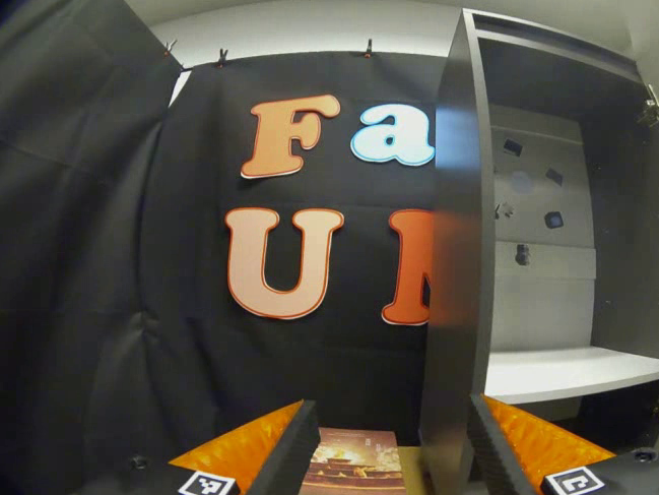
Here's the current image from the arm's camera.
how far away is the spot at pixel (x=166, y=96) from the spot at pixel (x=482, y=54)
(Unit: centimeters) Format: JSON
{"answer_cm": 106.2}
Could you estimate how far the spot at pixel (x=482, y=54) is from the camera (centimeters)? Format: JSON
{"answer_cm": 42.2}
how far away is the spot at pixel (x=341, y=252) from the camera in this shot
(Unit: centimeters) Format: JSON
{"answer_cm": 80.7}
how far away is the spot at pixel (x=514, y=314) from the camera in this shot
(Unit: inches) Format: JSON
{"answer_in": 21.6}
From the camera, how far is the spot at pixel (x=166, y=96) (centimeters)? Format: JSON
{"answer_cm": 97.5}
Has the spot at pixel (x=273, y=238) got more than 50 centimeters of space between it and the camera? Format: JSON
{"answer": true}
